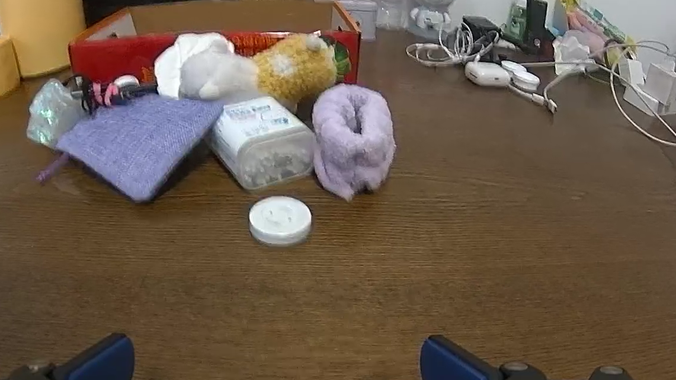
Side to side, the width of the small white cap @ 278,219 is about 3.9 cm.
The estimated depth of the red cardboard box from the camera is 43.3 cm.
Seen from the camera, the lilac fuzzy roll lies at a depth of 28.6 cm.
